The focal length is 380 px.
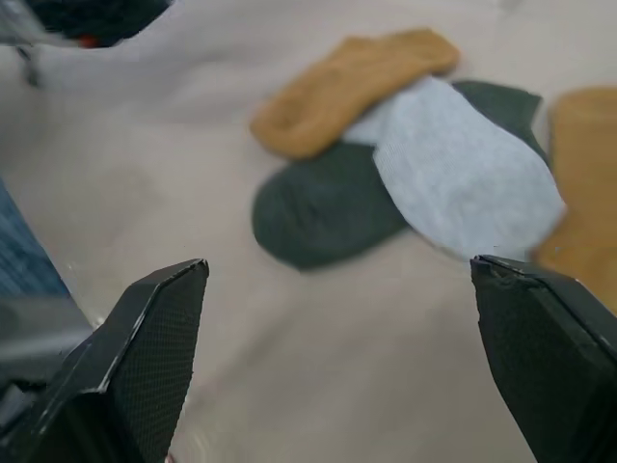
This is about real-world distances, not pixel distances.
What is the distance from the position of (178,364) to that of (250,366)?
0.249 ft

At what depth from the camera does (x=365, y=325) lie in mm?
151

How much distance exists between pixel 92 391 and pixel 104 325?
14 mm

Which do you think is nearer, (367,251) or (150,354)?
(150,354)

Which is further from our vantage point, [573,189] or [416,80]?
[416,80]

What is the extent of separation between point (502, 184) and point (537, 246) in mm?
35

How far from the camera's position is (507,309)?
8.0 cm

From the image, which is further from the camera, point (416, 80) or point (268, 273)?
point (416, 80)

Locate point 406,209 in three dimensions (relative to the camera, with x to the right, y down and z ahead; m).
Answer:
(0.048, -0.010, 0.179)

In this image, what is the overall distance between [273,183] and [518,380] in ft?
0.51

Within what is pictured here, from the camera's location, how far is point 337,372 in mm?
140

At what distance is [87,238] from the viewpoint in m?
0.21

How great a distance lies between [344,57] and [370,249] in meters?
0.17

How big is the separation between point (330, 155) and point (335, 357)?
0.11m

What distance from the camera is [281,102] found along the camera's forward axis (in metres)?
0.25

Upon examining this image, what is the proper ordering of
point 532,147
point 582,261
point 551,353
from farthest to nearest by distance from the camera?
1. point 532,147
2. point 582,261
3. point 551,353

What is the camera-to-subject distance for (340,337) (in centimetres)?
15.0

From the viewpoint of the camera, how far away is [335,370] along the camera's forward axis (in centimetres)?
14.1

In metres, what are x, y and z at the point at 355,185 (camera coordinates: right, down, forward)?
(0.027, -0.024, 0.197)

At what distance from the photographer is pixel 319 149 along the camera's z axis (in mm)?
216

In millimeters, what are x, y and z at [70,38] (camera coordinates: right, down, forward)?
(-154, -128, 248)

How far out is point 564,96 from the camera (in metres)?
0.22

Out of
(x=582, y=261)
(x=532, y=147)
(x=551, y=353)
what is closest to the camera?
(x=551, y=353)
